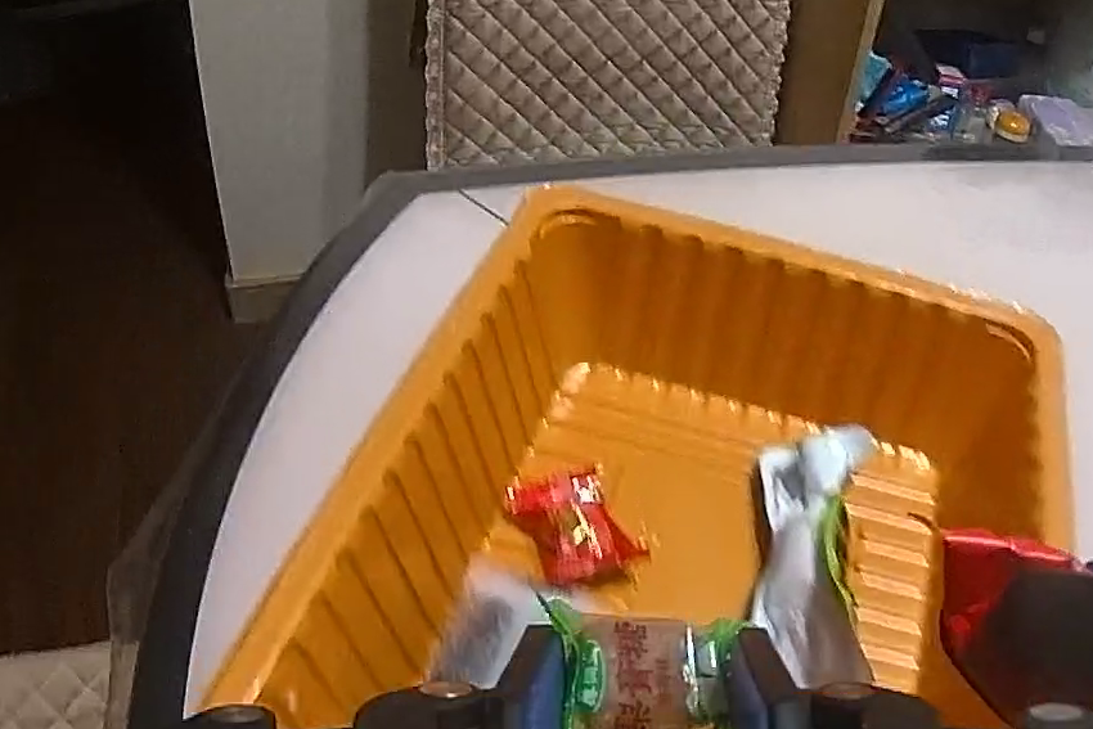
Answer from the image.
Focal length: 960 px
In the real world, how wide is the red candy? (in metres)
0.028 m
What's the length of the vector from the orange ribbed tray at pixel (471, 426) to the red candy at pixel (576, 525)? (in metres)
0.048 m
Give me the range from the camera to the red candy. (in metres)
0.319 m
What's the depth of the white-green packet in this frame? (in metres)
0.307 m
